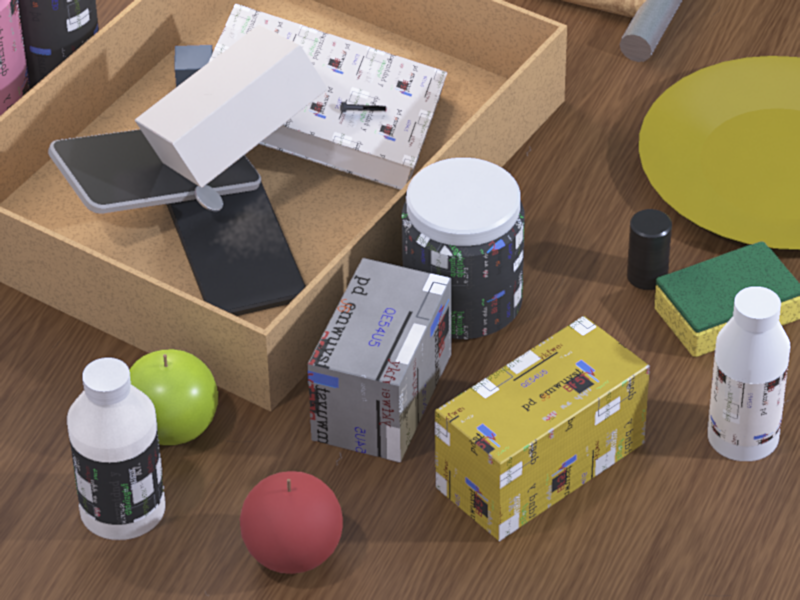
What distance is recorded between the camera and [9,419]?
1928 mm

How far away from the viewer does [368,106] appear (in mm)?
2094

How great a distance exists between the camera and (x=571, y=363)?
6.074ft

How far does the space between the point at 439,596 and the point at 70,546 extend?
25.1 centimetres

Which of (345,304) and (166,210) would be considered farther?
(166,210)

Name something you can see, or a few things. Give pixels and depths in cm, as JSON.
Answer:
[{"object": "phone", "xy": [134, 173], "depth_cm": 202.8}, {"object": "box", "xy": [380, 359], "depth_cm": 185.7}]

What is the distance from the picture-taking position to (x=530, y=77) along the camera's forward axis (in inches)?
82.42

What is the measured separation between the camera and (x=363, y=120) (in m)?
2.091

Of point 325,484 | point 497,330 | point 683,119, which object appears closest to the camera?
point 325,484

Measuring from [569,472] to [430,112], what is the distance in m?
0.379

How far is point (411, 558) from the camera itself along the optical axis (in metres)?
1.832

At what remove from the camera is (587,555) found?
72.11 inches

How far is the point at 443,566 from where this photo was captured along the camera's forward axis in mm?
1826

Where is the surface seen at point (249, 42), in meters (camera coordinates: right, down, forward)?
(-0.111, -0.190, 2.035)

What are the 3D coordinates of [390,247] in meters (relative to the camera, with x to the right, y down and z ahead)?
(-0.007, -0.038, 1.995)

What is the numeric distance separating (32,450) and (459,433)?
0.309 m

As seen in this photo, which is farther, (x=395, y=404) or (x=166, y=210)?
(x=166, y=210)

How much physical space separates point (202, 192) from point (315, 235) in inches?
3.58
